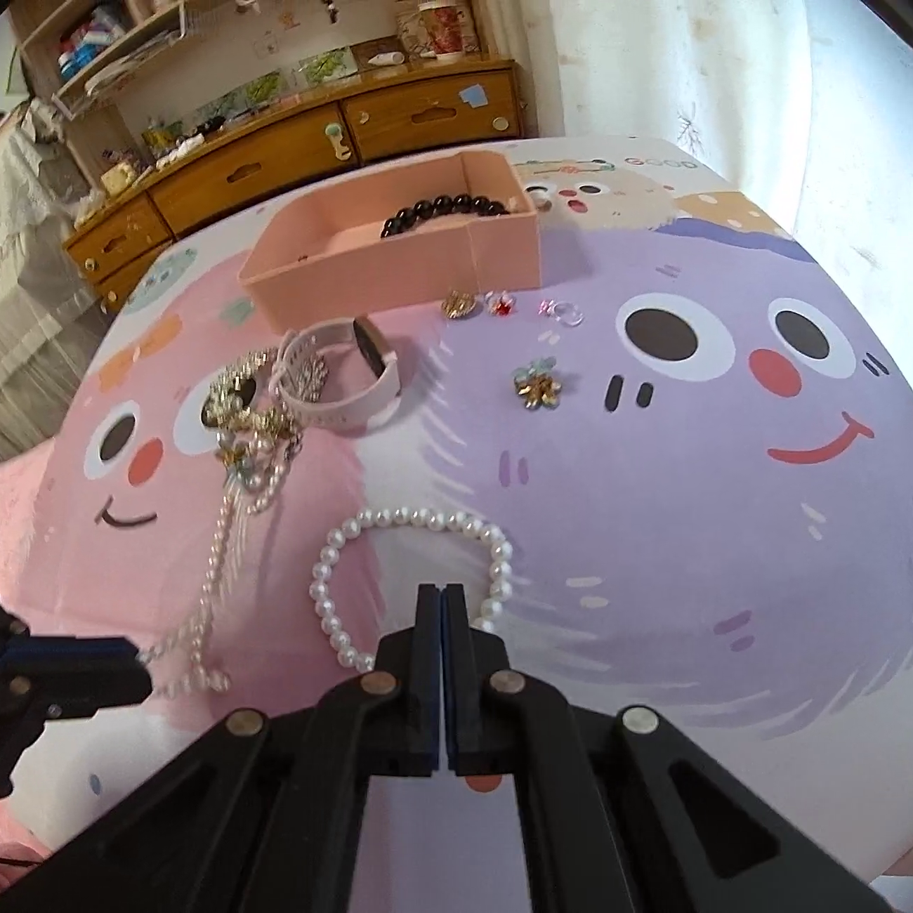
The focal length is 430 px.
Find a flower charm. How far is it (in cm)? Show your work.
Location: (535, 385)
Opposite edges: (532, 362), (541, 405)
Size in pixels = √((541 - 532)² + (405 - 362)²) = 44 px
Physical size ≈ 2.0 cm
Depth = focal length × physical size / size in pixels = 430 × 2.0 / 44 = 19.5 cm
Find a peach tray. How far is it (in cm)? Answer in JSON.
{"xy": [321, 261], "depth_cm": 20.7}
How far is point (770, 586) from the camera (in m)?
0.127
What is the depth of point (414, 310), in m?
0.236
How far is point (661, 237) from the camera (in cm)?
23.5
